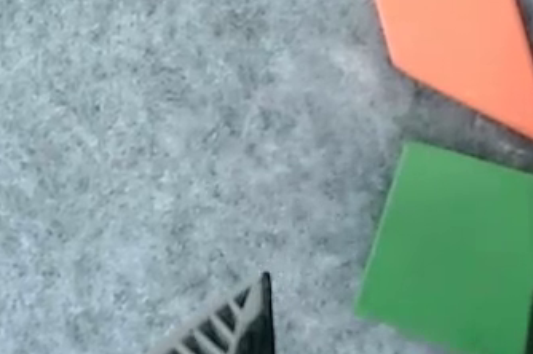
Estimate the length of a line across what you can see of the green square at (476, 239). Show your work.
Actual span ≈ 3.5 cm
Endpoints: (443, 344), (500, 166)
Span in pixels = sqrt((500 - 443)^2 + (344 - 166)^2) = 187 px
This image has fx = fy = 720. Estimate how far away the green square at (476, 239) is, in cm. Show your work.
Distance from the camera = focal length * actual span / span in pixels = 720 * 3.5 / 187 = 13.5 cm
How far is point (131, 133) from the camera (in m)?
0.164
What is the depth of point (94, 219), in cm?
16.6
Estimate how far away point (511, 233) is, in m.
0.133
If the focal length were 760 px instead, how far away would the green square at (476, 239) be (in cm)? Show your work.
Distance from the camera = focal length * actual span / span in pixels = 760 * 3.5 / 187 = 14.2 cm
